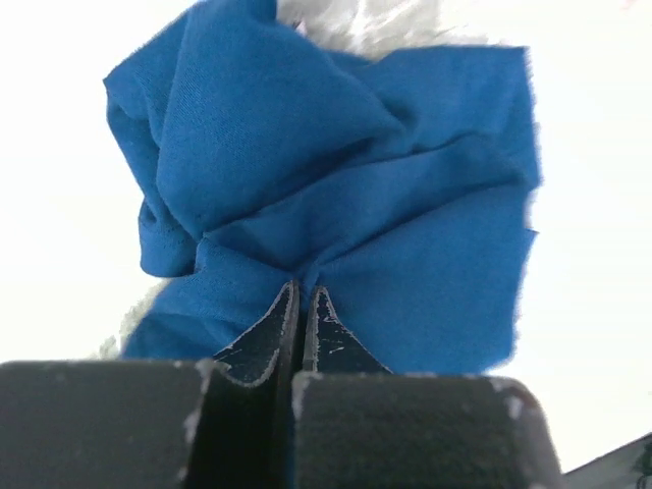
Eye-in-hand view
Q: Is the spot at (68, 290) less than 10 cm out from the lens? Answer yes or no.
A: No.
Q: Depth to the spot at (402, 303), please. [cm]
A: 17.1 cm.
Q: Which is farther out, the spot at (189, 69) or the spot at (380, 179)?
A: The spot at (380, 179).
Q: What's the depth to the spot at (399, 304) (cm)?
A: 17.1 cm.
